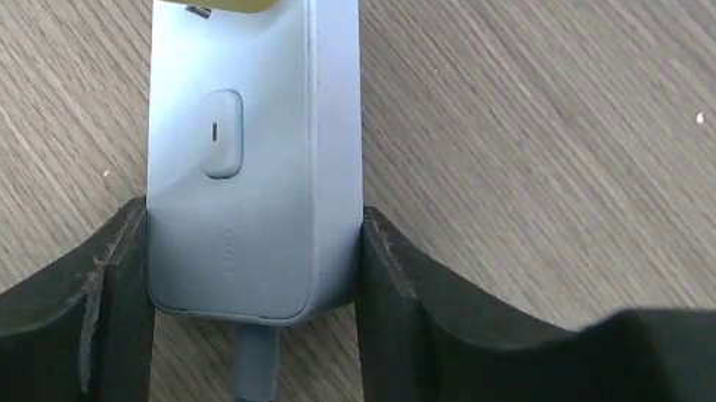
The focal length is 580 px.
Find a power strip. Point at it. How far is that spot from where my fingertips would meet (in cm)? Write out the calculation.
Where the fingertips would meet: at (261, 221), depth ≈ 14.9 cm
Power strip: at (256, 99), depth ≈ 12.3 cm
Ahead = object depth − fingertip depth = 12.3 − 14.9 = -2.6 cm
Right of the fingertips ≈ -0.1 cm
Down from the fingertips ≈ -2.9 cm
Straight-line distance = √(ahead² + right² + down²) = √((-2.6)² + (-0.1)² + (-2.9)²) = 3.9 cm
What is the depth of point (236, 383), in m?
0.129
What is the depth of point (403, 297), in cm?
8.6
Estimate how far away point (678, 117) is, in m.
0.158
